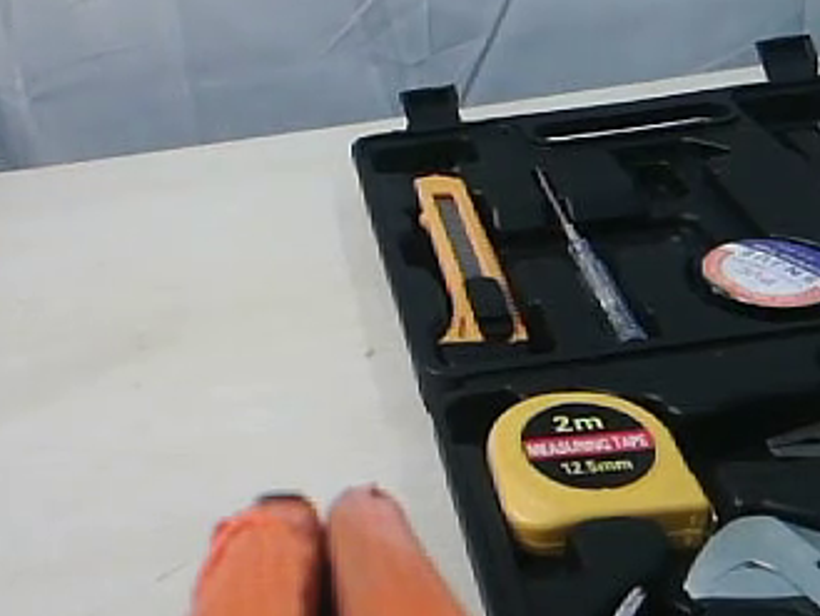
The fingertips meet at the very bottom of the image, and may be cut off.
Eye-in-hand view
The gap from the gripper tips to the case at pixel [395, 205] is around 44 cm.
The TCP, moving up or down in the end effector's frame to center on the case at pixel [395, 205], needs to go 10 cm down.
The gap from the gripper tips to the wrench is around 26 cm.
